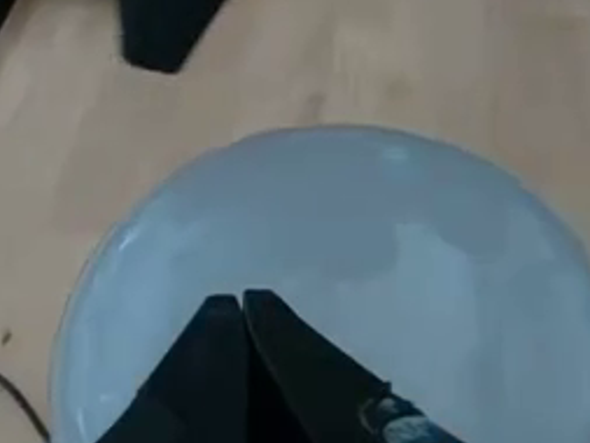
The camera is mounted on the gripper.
Point 52,122 has a depth from the camera of 38.2 centimeters.
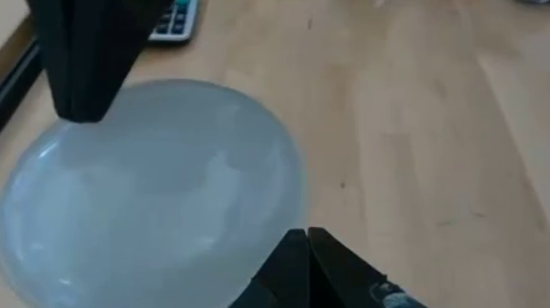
Point 350,122 has a depth from the camera of 36.8 centimeters.
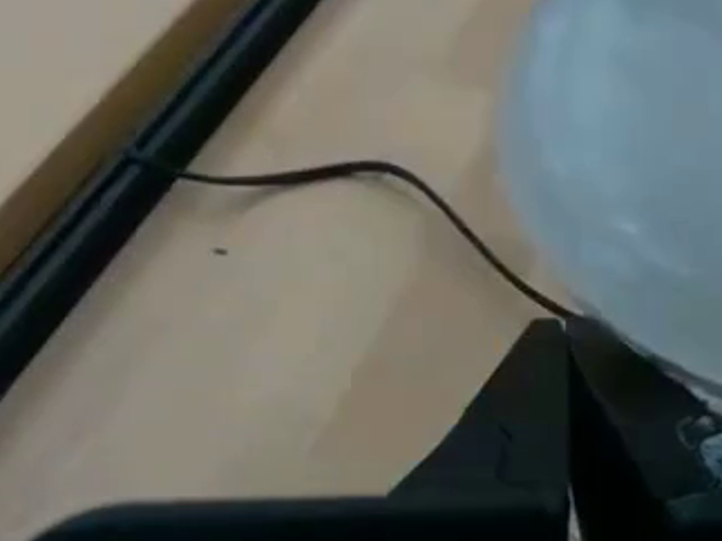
Point 492,52 has a depth from the camera of 33.6 centimeters.
